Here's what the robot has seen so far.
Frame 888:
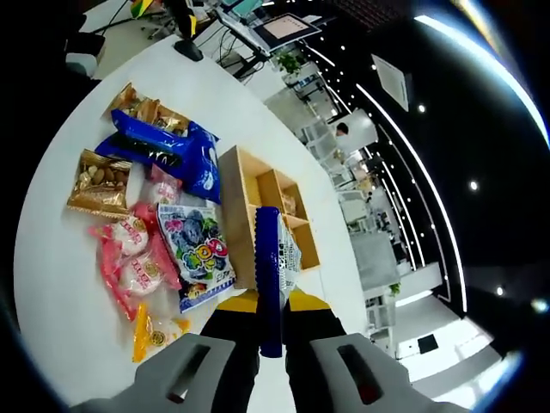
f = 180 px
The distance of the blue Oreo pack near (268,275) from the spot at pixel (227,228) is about 15 cm.
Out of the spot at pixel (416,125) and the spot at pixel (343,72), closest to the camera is the spot at pixel (416,125).
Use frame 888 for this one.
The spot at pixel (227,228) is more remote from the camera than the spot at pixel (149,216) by 10 cm.
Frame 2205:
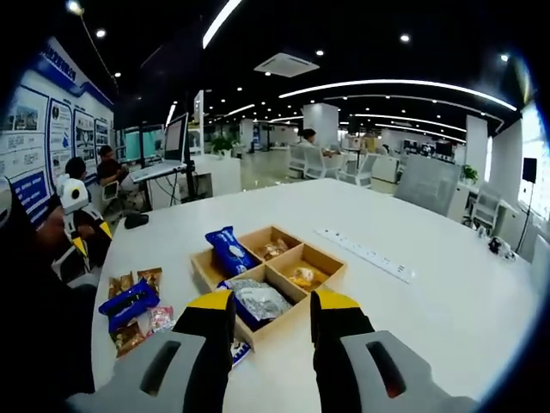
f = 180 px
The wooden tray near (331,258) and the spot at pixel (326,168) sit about 280 cm from each other.
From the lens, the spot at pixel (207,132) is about 493 cm away.
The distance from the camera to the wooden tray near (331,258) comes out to 30 cm.
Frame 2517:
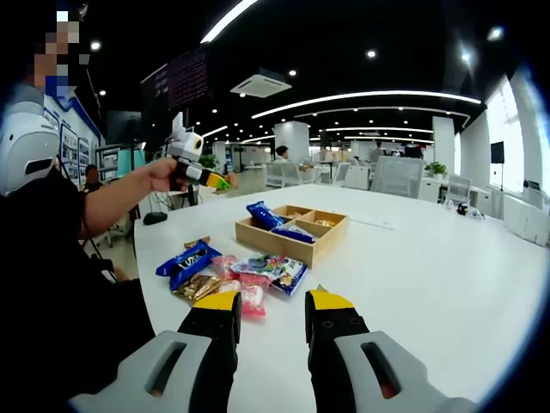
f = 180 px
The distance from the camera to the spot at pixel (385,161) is 120 cm.
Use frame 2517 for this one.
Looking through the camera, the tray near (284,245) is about 33 cm away.
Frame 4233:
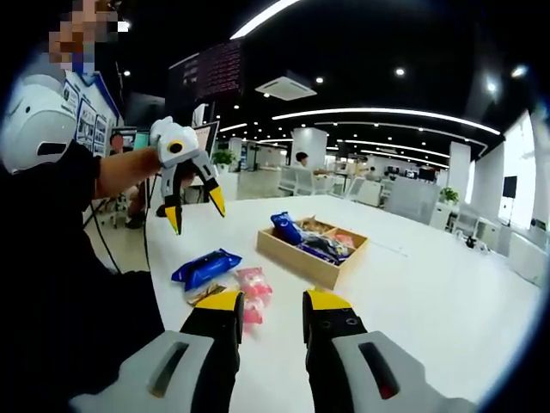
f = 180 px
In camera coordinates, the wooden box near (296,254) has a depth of 34 cm.
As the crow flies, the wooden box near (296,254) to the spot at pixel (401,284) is 24 cm.
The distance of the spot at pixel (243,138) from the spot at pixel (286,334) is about 566 cm.
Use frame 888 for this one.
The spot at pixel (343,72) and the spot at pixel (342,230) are 550 cm apart.
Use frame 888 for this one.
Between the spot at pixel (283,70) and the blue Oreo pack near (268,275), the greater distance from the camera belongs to the spot at pixel (283,70).
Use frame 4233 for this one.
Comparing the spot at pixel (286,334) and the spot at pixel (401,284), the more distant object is the spot at pixel (401,284).
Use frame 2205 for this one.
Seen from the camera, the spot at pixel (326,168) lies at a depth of 288 cm.
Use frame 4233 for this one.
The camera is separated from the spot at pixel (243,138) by 525 cm.
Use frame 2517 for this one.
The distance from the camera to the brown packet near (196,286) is 24 cm.
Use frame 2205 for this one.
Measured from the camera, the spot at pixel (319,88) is 381 cm away.
